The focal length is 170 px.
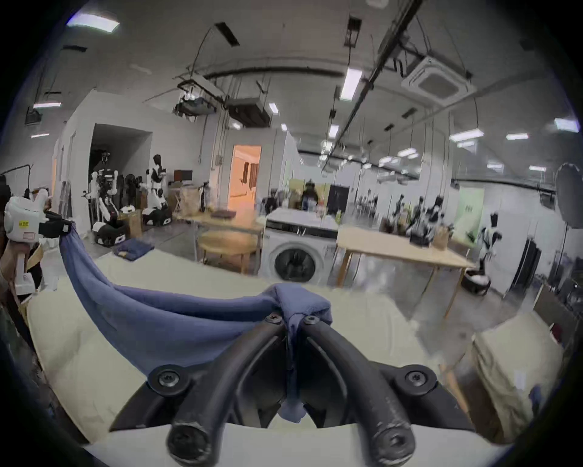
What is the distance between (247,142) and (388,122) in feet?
22.200

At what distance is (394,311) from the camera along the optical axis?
31.32 inches

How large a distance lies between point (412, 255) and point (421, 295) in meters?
1.246

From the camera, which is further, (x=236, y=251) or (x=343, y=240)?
(x=236, y=251)

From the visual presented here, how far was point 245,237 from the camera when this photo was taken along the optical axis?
6.752 ft

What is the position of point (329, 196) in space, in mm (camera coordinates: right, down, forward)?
(1702, -1650, 7532)

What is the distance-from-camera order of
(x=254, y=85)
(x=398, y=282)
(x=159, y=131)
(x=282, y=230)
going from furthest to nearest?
1. (x=254, y=85)
2. (x=159, y=131)
3. (x=398, y=282)
4. (x=282, y=230)

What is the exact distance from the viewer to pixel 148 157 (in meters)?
3.370

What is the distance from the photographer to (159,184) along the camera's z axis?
9.722ft

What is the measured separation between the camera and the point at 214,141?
5.108 meters

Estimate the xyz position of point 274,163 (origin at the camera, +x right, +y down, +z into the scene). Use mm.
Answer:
(-616, -2536, 5877)

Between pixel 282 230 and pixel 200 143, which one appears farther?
pixel 200 143

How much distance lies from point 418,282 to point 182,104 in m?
7.480

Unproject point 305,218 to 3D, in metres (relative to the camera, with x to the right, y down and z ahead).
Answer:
(0.122, -0.138, 1.539)

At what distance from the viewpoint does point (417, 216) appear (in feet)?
13.637

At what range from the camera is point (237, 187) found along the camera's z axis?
630.2cm

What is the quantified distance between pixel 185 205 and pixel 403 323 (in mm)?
1914

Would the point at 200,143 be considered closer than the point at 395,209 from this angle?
Yes

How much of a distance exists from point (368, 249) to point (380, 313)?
0.602m

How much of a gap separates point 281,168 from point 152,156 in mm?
4377

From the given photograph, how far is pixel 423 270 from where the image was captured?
283.1 cm

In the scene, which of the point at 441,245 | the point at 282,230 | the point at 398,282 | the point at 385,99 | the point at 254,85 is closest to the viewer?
the point at 282,230

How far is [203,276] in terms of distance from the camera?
2.982 feet
